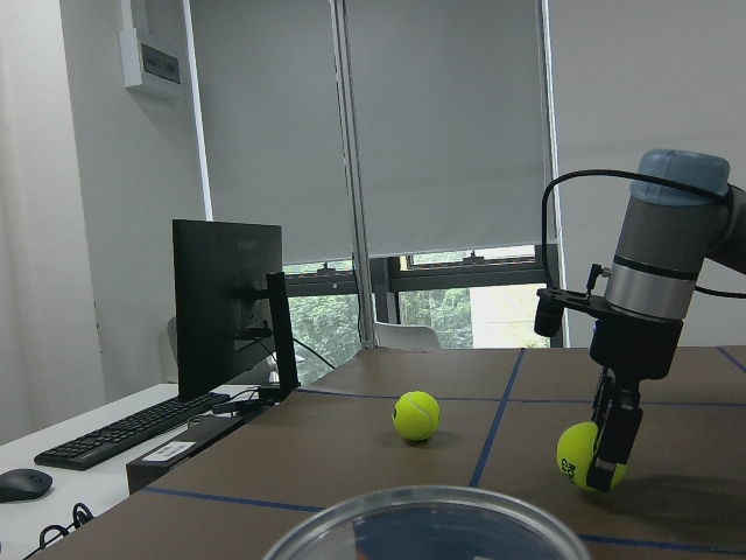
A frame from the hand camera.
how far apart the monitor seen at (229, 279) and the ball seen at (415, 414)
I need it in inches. roughly 20.8 in
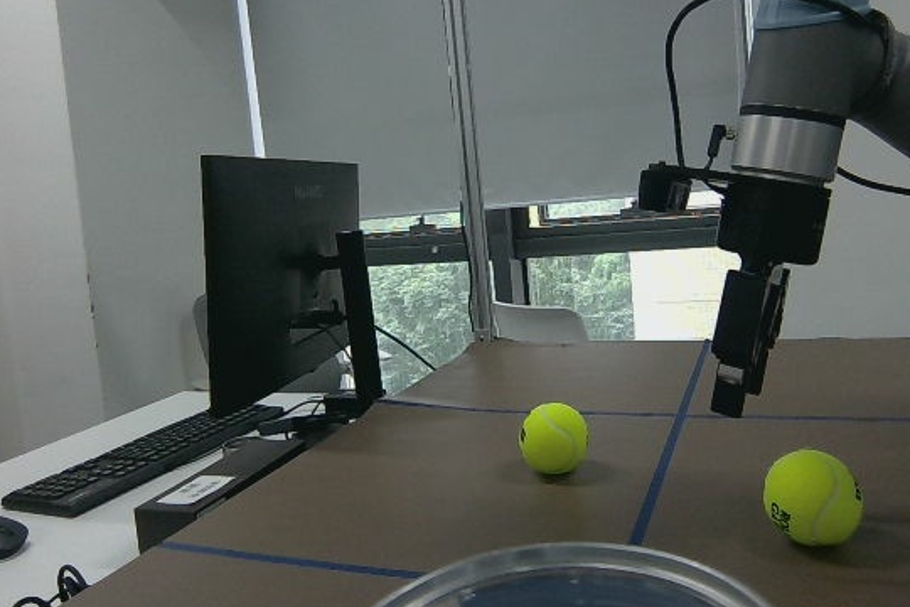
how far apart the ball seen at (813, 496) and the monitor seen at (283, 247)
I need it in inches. roughly 30.0 in
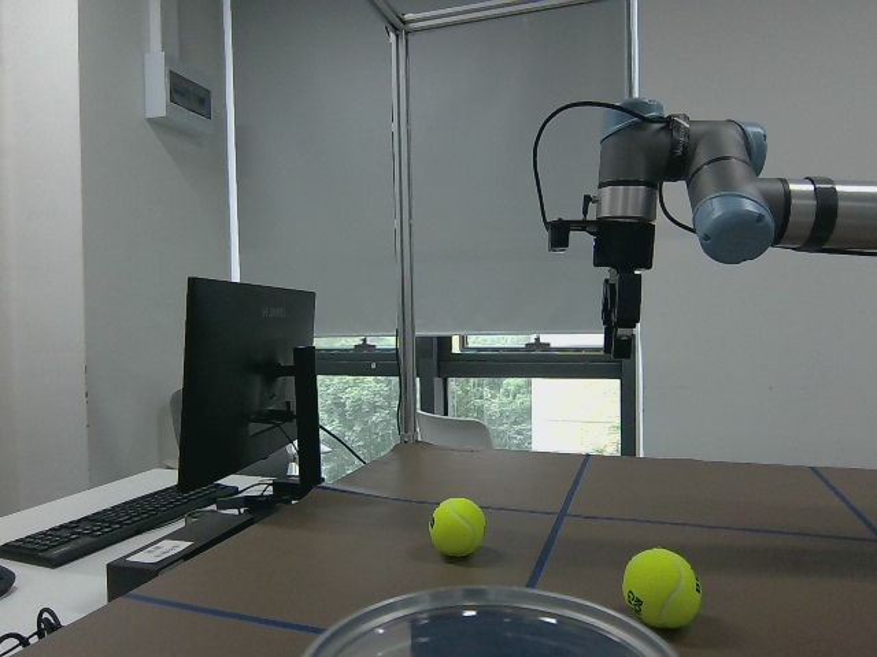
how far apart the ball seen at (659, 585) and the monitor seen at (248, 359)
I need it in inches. roughly 30.0 in
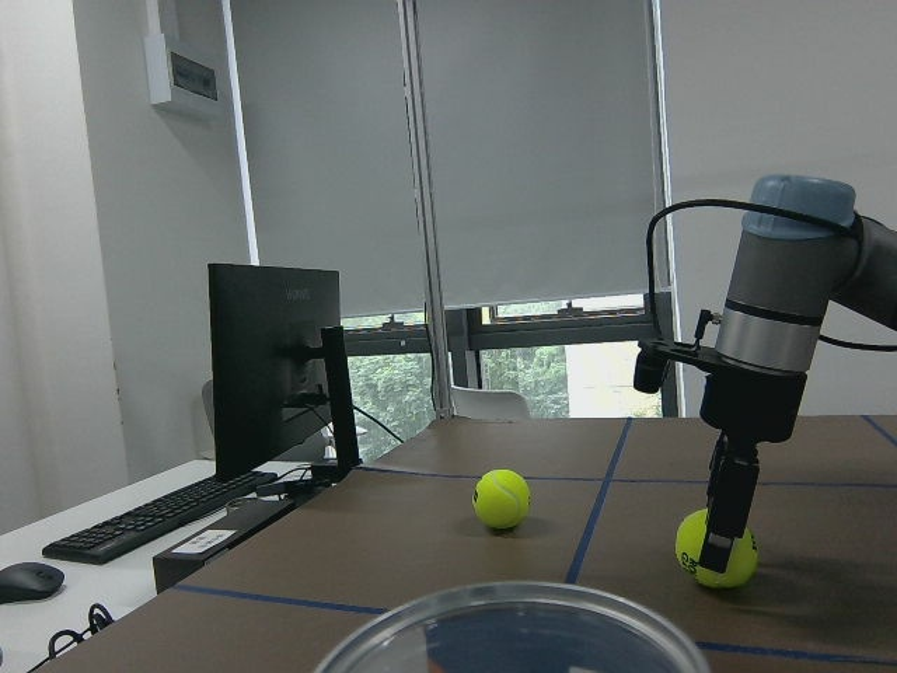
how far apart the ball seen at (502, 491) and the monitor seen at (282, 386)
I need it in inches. roughly 20.1 in
